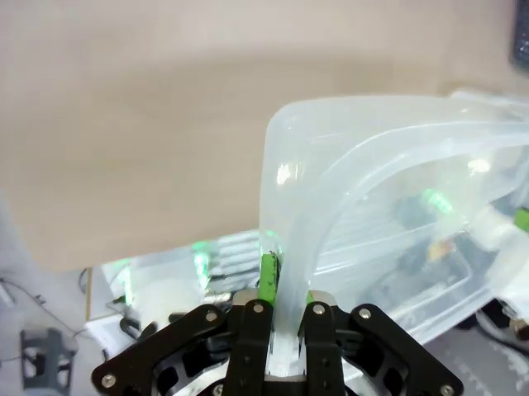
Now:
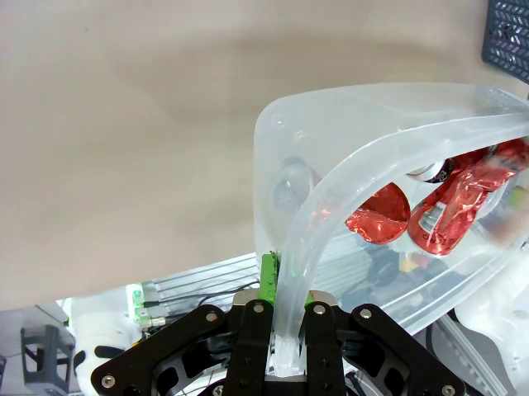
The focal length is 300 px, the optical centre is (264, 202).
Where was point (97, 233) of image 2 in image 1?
[220, 170]
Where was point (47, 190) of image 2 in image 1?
[181, 112]
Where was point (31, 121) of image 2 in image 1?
[188, 35]
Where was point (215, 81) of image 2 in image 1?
[352, 41]
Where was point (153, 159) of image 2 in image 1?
[294, 98]
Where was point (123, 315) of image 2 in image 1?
[197, 285]
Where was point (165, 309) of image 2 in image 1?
[225, 287]
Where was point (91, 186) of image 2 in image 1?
[231, 116]
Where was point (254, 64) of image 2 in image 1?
[379, 35]
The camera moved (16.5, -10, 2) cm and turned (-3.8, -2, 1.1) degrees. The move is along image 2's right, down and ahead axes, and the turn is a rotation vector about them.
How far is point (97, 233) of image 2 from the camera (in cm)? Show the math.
In image 1: (220, 170)
Lens distortion: too large to triangulate
Depth by eye: about 33.2 cm
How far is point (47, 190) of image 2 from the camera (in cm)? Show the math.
In image 1: (181, 112)
Lens distortion: too large to triangulate
Depth by eye: about 27.6 cm
